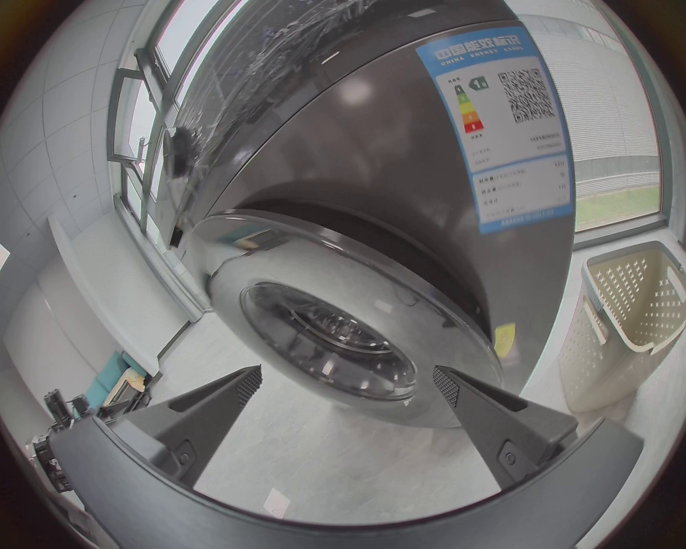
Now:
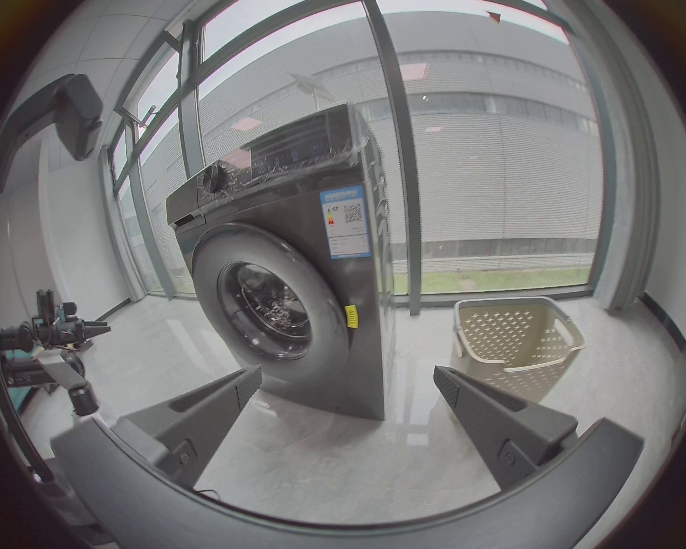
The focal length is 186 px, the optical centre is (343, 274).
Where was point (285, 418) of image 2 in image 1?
[373, 436]
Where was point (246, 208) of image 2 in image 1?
[235, 173]
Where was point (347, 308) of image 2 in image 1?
[499, 330]
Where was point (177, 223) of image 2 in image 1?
[174, 245]
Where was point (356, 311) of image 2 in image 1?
[514, 331]
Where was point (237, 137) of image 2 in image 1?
hidden
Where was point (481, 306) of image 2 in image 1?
[604, 260]
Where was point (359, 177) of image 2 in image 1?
moved
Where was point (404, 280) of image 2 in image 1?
hidden
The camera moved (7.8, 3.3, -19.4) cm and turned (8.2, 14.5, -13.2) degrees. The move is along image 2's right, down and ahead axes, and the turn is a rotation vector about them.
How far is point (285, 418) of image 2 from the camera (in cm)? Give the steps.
Same point in image 1: (373, 436)
Lens distortion: too large to triangulate
Depth ≈ 58.2 cm
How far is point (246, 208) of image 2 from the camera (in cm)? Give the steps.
Same point in image 1: (235, 173)
Lens distortion: too large to triangulate
Depth ≈ 31.7 cm
